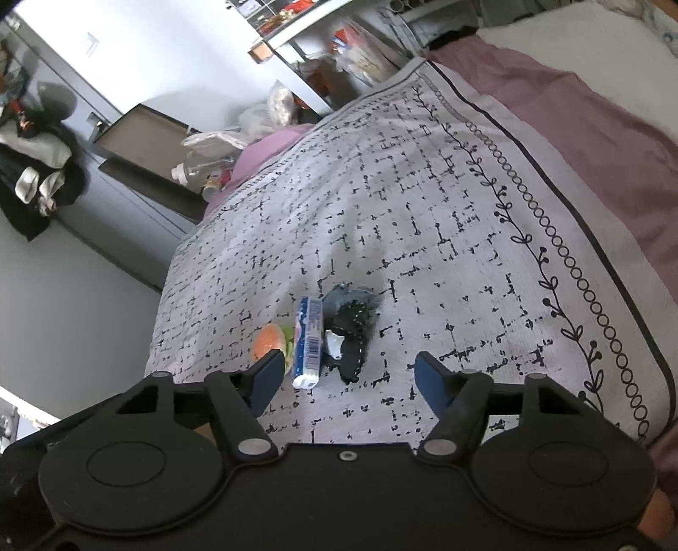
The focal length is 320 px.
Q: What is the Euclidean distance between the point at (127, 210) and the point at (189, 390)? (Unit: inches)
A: 60.8 inches.
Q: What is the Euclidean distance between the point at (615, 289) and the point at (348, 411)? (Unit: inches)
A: 9.2 inches.
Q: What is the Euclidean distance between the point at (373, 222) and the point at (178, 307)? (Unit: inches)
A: 17.8 inches.
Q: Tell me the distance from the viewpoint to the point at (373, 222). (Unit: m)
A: 0.340 meters.
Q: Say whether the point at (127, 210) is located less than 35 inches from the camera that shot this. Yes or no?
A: No.
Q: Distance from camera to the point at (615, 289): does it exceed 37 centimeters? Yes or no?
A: No.
